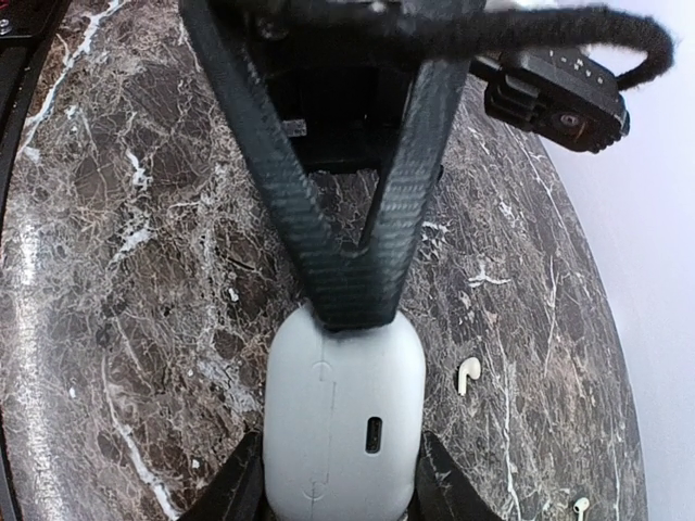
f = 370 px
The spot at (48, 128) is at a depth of 179mm.
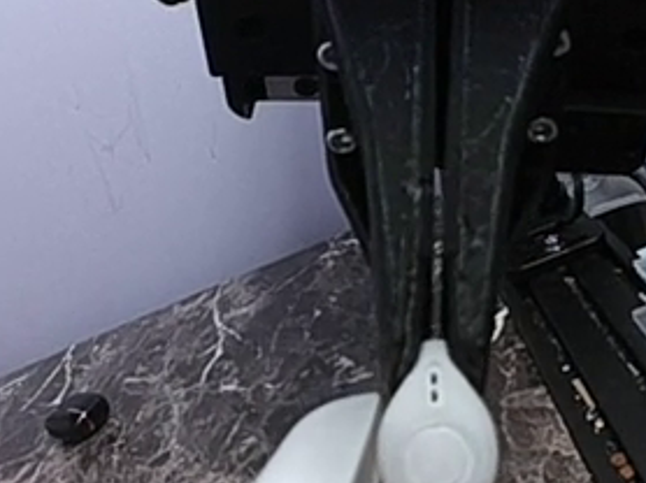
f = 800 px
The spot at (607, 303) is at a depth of 434mm.
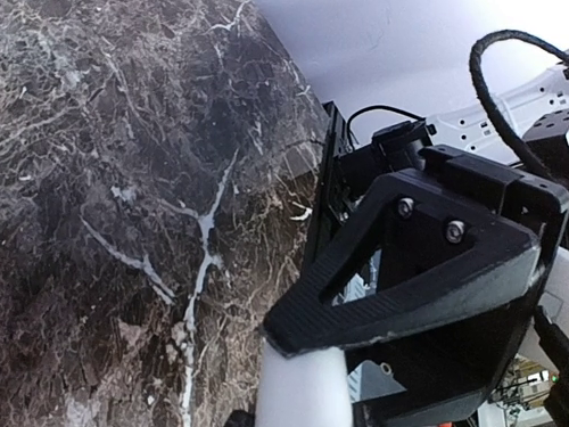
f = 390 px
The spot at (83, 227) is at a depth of 181mm.
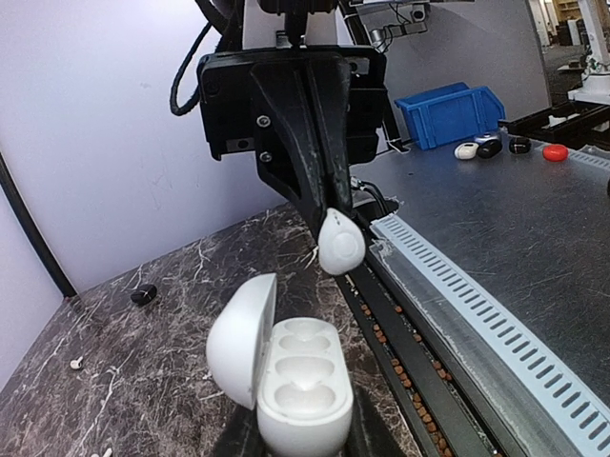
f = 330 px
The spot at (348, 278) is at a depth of 408mm.
